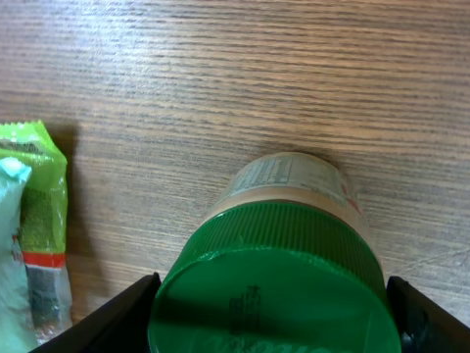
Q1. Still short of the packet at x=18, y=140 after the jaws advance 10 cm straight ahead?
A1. Nope

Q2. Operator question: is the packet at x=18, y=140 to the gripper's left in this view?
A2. Yep

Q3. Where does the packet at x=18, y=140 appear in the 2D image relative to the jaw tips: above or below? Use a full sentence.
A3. The packet at x=18, y=140 appears above the jaw tips in the 2D image.

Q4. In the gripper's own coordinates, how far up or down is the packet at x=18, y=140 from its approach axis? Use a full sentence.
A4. The up/down move of the end effector in its own frame that lines it up with the packet at x=18, y=140 is 0.9 in up.

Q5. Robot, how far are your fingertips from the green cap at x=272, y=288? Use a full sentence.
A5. Right now, the green cap at x=272, y=288 is 0.9 in from the gripper tips.

